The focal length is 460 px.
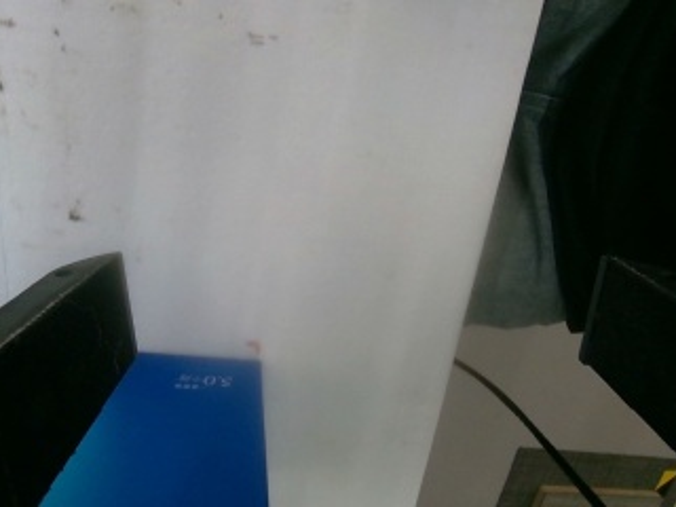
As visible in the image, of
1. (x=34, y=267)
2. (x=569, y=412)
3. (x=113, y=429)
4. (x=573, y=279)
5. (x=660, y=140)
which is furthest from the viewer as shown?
(x=569, y=412)

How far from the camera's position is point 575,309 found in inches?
17.44

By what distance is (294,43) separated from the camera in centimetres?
25.3

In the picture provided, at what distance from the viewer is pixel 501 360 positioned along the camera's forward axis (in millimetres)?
1153

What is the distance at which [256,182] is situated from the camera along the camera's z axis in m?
0.272

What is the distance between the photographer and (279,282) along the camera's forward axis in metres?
0.295

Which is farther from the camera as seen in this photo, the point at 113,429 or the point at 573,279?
the point at 573,279

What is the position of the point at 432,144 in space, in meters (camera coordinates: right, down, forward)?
(0.057, -0.067, 0.286)

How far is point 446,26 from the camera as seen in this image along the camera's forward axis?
266 millimetres

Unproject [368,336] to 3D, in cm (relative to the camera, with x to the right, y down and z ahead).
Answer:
(2.1, 5.8, 32.0)

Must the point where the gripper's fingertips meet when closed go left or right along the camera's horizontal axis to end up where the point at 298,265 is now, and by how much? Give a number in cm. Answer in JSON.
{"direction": "left", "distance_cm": 2.8}

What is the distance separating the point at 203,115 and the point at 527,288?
1.053 feet

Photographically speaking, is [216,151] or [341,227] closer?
[216,151]

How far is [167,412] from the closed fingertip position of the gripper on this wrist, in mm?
173

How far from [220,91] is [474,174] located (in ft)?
0.537

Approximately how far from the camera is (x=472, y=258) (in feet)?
1.040

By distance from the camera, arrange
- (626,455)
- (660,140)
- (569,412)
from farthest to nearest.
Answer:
1. (626,455)
2. (569,412)
3. (660,140)

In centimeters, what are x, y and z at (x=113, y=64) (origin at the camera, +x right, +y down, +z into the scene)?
(-12.1, -10.2, 23.8)

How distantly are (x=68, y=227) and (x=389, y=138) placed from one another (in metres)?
0.198

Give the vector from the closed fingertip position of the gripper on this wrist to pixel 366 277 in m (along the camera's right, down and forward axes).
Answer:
(0.016, 0.008, 0.192)

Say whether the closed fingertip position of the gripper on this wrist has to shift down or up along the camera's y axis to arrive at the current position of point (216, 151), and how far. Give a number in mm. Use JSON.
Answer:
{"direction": "up", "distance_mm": 67}

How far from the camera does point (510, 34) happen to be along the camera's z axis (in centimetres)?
27.4

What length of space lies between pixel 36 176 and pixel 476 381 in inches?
43.50

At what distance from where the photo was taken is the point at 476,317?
0.446 metres

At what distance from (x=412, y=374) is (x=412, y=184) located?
0.458 feet

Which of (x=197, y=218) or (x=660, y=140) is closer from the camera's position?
(x=197, y=218)

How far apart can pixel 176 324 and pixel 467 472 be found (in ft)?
3.915
